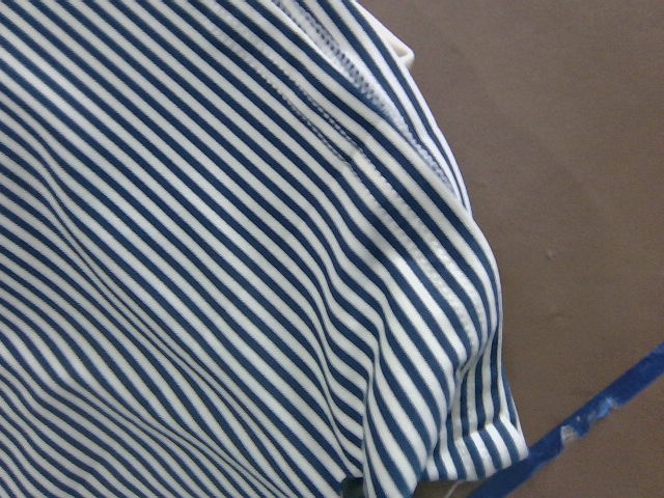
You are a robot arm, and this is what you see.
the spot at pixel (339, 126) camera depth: 0.175 m.
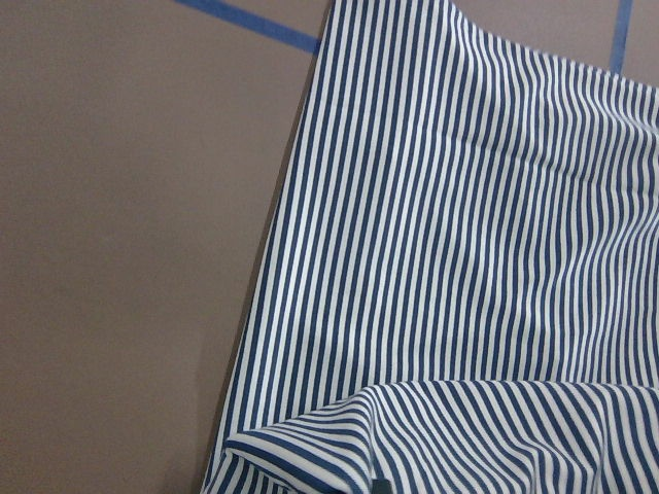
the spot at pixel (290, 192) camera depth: 0.260 m.
